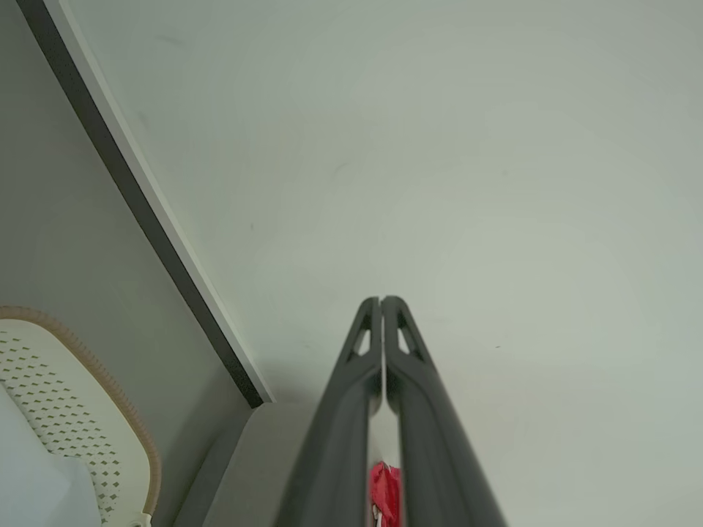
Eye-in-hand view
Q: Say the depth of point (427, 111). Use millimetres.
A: 497mm.
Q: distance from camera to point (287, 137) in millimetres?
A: 544mm.
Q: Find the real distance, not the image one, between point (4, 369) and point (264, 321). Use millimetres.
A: 420mm.
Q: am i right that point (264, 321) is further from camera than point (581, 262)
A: Yes.
